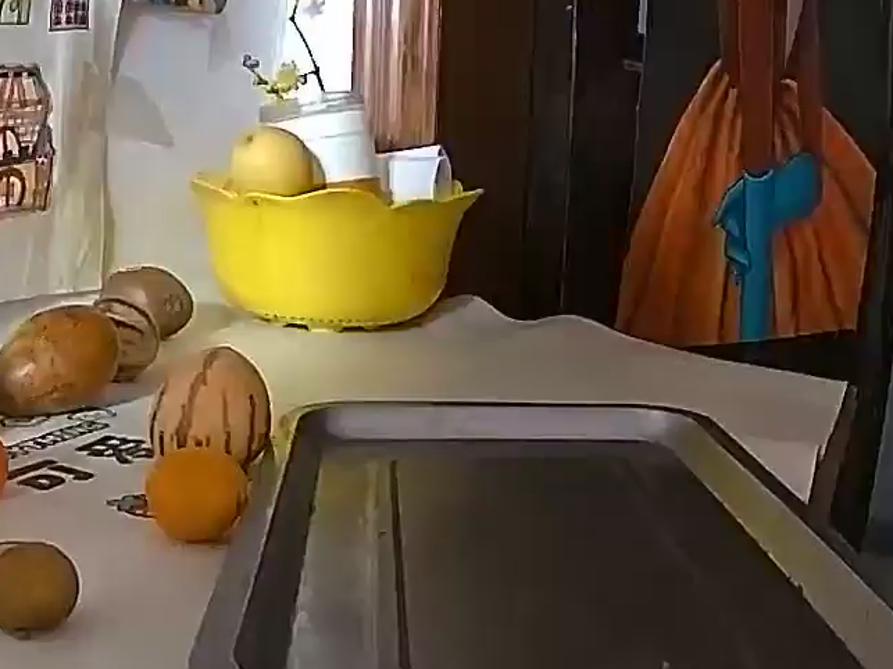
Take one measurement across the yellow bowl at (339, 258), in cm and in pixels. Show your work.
True span ≈ 16.9 cm
Opposite edges: (209, 249), (449, 261)
Span in the image = √((449 - 209)² + (261 - 249)²) = 240 px
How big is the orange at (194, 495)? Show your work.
True span ≈ 3.5 cm
Opposite edges: (146, 495), (246, 495)
Span in the image = 246 - 146 = 100 px
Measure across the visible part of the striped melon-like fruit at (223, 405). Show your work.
True span ≈ 4.7 cm
Opposite edges: (158, 397), (271, 412)
Span in the image = √((271 - 158)² + (412 - 397)²) = 114 px
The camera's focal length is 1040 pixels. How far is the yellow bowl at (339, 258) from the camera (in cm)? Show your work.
Depth = focal length · true span / span in the image = 1040 · 16.9 / 240 = 73.2 cm
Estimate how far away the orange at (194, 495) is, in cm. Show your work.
Depth = focal length · true span / span in the image = 1040 · 3.5 / 100 = 36.4 cm
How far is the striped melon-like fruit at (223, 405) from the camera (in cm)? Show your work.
Depth = focal length · true span / span in the image = 1040 · 4.7 / 114 = 42.9 cm
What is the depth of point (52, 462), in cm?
44.0
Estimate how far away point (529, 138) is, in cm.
97.4
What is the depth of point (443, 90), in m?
0.822
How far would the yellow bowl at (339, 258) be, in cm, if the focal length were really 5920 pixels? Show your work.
Depth = focal length · true span / span in the image = 5920 · 16.9 / 240 = 416.9 cm
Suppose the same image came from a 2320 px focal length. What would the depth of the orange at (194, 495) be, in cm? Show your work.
Depth = focal length · true span / span in the image = 2320 · 3.5 / 100 = 81.2 cm
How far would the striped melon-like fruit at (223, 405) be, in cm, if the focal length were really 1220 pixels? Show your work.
Depth = focal length · true span / span in the image = 1220 · 4.7 / 114 = 50.3 cm
